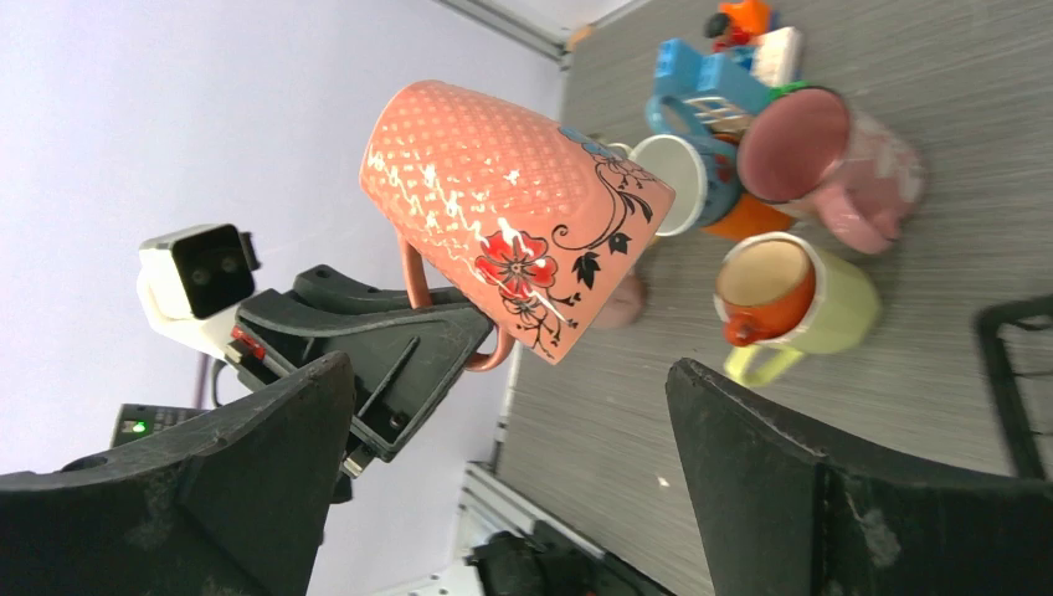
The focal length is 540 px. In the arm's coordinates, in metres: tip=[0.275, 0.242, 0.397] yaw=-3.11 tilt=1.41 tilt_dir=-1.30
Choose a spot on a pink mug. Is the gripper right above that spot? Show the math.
Pink mug: pixel (827, 167)
Going straight down, the gripper lands at: (1002, 460)
Offset right in the picture ≈ -0.008 m
Offset up in the picture ≈ 0.186 m
Picture right, in the arm's axes = (cos(yaw), sin(yaw)) = (cos(-3.11), sin(-3.11)) = (-1.000, -0.032)
Picture up, in the arm's axes = (-sin(yaw), cos(yaw)) = (0.032, -1.000)
Move = offset right · picture right + offset up · picture up = -0.008 · (-1.000, -0.032) + 0.186 · (0.032, -1.000) = (0.014, -0.186) m
Goal = tip + move = (0.275, 0.242) + (0.014, -0.186) = (0.289, 0.056) m
Distance to move = √(0.014² + (-0.186)²) = 0.187 m
Lined up (within 0.02 m)? 0.187 ≥ 0.02, so no
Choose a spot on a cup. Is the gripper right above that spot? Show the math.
Cup: pixel (513, 201)
Going straight down, the gripper lands at: (1002, 460)
Offset right in the picture ≈ -0.004 m
Offset up in the picture ≈ 0.059 m
Picture right, in the arm's axes = (cos(yaw), sin(yaw)) = (cos(-3.11), sin(-3.11)) = (-1.000, -0.032)
Picture up, in the arm's axes = (-sin(yaw), cos(yaw)) = (0.032, -1.000)
Move = offset right · picture right + offset up · picture up = -0.004 · (-1.000, -0.032) + 0.059 · (0.032, -1.000) = (0.006, -0.059) m
Goal = tip + move = (0.275, 0.242) + (0.006, -0.059) = (0.281, 0.183) m
Distance to move = √(0.006² + (-0.059)²) = 0.059 m
Lined up (within 0.02 m)? 0.059 ≥ 0.02, so no
